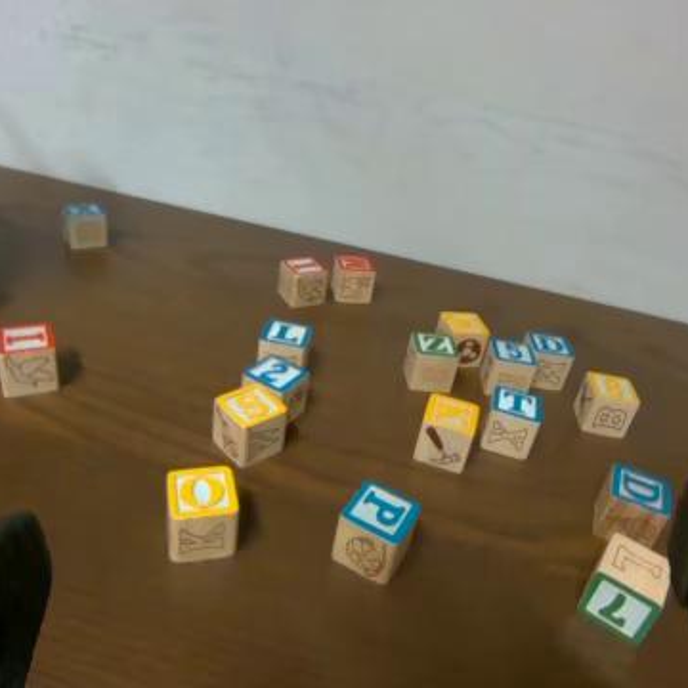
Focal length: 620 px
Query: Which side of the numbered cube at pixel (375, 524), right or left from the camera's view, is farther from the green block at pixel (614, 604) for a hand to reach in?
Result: left
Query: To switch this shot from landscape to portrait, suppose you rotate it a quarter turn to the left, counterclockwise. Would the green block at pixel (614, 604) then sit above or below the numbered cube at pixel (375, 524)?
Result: above
